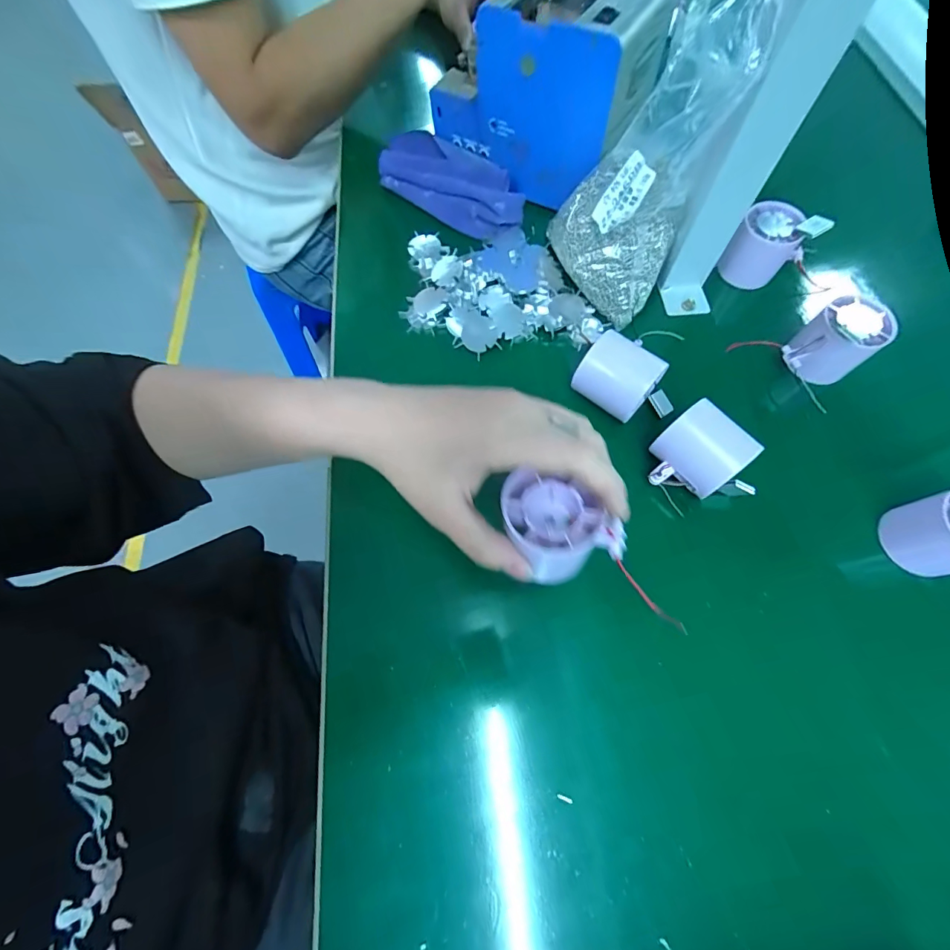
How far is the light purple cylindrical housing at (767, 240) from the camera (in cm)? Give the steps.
Opposite edges: (799, 209), (728, 285)
Physical size: about 9.9 cm
Size in pixels = sqrt((799 - 728)^2 + (285 - 209)^2) = 104 px
Focal length: about 420 px
Depth = focal length * physical size / size in pixels = 420 * 9.9 / 104 = 40.0 cm
